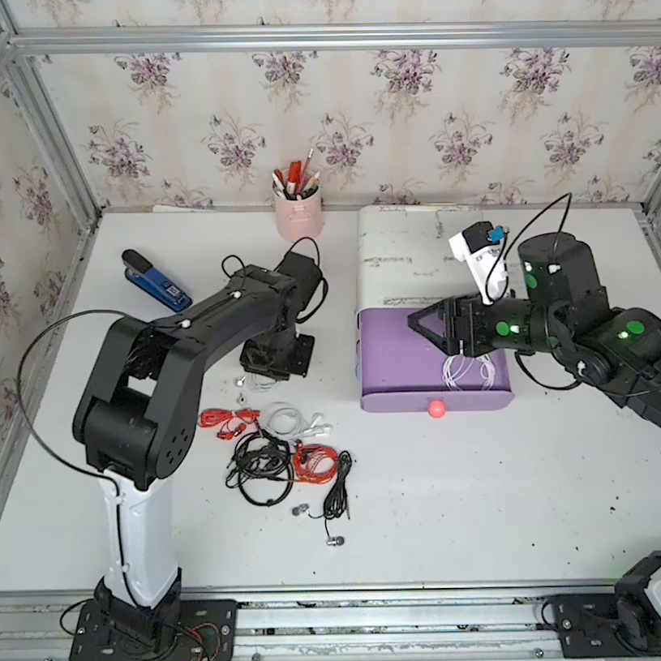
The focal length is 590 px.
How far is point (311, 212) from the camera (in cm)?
111.4
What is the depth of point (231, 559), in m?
0.870
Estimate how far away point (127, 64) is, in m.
1.025
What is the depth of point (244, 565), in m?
0.850
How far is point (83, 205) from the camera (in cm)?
122.2
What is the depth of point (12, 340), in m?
0.997
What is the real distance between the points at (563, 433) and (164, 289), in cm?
71.2
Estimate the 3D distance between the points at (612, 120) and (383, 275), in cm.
61.4
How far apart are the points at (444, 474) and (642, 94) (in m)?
0.767
